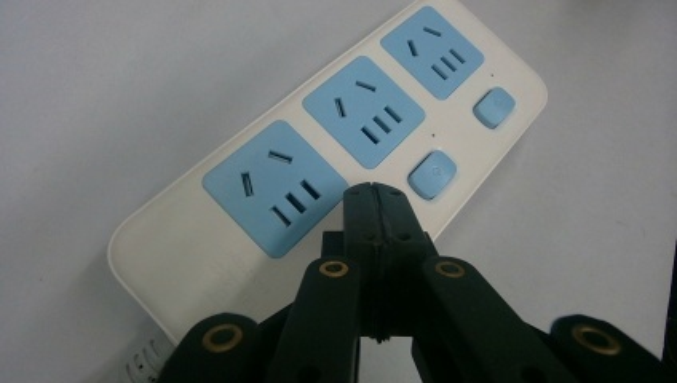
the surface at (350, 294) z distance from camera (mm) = 62
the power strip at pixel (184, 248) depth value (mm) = 101
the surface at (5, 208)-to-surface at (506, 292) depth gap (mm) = 28
